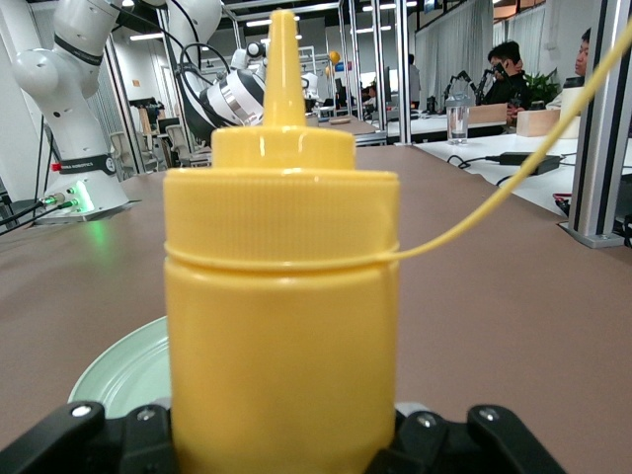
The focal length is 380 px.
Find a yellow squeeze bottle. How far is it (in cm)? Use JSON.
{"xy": [281, 291], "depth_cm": 7.7}
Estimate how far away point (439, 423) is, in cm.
10.6
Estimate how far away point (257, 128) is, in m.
0.09
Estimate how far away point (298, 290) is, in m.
0.08
